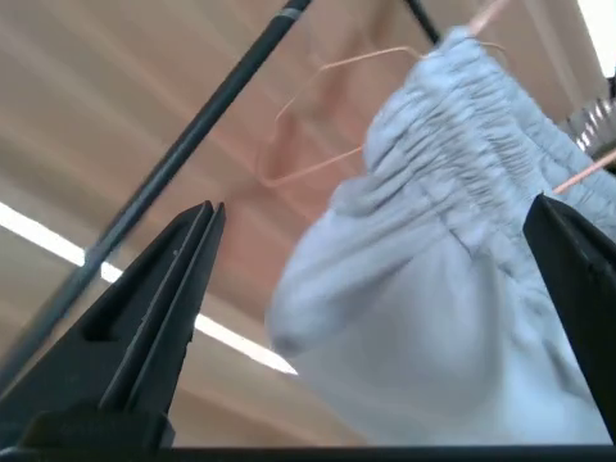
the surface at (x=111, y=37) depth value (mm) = 596
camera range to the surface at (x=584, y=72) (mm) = 1308
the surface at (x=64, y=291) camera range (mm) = 434
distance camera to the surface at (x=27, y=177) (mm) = 566
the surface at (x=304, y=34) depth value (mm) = 761
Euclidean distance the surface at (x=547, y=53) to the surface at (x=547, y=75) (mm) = 61
